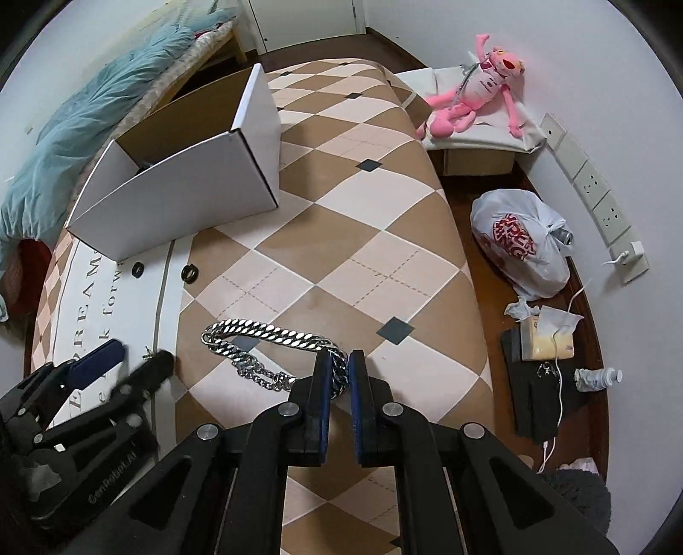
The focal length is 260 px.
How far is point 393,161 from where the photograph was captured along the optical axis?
176 mm

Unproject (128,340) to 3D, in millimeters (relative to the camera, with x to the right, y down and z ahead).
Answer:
(-166, 39, 155)

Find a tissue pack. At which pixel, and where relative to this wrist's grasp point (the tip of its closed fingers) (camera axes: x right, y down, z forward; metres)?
(548,337), offset (0.442, 0.063, 0.291)

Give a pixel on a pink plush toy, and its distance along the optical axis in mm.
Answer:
(482,90), 481 mm

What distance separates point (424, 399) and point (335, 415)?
45 millimetres

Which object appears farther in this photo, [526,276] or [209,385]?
[526,276]

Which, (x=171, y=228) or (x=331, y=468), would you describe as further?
(x=171, y=228)

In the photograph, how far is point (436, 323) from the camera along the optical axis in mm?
131

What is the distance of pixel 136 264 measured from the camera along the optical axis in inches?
6.96

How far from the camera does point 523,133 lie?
0.484 m

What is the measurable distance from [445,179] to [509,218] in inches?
12.13

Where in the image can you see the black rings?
(138,268)

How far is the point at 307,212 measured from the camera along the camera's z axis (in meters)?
0.169

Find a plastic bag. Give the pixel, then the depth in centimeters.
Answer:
[520, 247], 42.6 centimeters

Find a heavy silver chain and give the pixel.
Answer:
(269, 332)

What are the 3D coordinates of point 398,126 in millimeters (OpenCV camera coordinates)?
(51, -141, 191)

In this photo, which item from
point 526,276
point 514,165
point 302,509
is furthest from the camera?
point 514,165

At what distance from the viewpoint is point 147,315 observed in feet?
0.524

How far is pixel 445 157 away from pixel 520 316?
17.09 inches

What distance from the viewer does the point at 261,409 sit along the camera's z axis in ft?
0.417

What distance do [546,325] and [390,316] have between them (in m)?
0.504

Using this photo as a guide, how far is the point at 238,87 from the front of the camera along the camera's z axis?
6.63 inches
